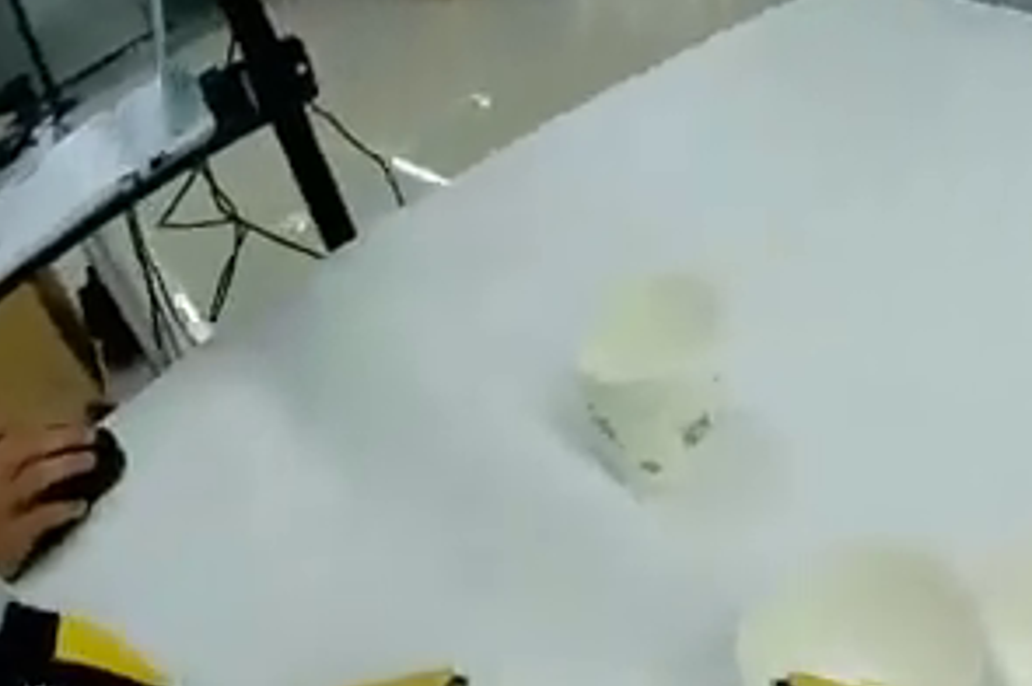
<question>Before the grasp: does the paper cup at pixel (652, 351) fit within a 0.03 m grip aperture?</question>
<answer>no</answer>
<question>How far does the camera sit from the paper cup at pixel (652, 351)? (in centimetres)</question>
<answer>30.6</answer>
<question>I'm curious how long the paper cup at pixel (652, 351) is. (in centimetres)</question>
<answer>9.6</answer>
